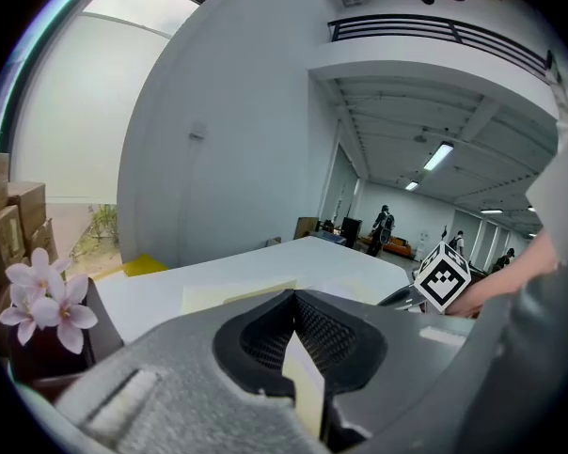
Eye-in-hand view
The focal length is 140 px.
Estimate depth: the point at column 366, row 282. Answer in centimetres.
Around 44.1cm.
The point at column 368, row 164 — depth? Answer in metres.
About 3.845m from the camera.
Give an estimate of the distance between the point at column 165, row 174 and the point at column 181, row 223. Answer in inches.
The distance is about 11.6in.
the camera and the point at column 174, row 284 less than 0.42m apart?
Yes
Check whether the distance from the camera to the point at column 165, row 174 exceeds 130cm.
No
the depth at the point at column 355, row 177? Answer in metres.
Somewhere near 4.304m.
